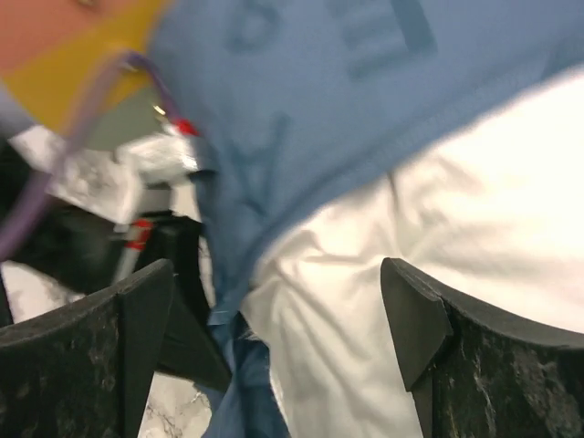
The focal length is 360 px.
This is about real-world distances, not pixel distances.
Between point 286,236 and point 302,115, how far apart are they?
2.63 inches

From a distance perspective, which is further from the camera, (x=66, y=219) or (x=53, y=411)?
(x=66, y=219)

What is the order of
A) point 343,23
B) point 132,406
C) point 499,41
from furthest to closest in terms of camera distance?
point 343,23
point 499,41
point 132,406

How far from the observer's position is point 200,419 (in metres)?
0.327

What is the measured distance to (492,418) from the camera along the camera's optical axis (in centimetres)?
7.3

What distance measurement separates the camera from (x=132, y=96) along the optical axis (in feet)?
1.395

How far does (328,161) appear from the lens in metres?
0.179

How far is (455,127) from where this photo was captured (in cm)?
15.2

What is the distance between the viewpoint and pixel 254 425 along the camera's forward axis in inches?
10.36

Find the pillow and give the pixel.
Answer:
(438, 210)

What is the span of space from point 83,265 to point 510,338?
0.246m

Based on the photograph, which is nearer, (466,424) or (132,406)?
(466,424)

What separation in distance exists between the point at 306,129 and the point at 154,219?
11.9 centimetres

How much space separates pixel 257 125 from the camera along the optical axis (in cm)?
21.0

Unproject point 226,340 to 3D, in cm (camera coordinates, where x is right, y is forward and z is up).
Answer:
(-4.8, 25.4, -8.5)

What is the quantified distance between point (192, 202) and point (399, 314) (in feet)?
1.194

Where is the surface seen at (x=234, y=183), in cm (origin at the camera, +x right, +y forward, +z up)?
(-3.6, 21.8, 2.2)

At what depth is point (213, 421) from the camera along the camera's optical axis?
0.856 ft
